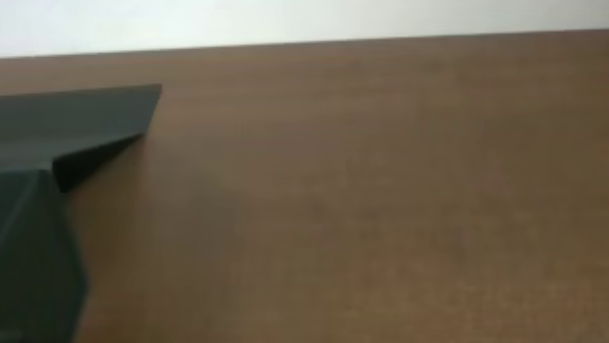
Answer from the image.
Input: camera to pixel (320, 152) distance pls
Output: 17.9 inches
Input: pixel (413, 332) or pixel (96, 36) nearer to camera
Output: pixel (413, 332)
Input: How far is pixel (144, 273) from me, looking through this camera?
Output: 14.4 inches
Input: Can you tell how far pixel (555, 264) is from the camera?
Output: 13.6 inches
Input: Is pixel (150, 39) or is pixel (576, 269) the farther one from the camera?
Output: pixel (150, 39)
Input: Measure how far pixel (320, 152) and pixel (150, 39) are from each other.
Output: 10.2 inches
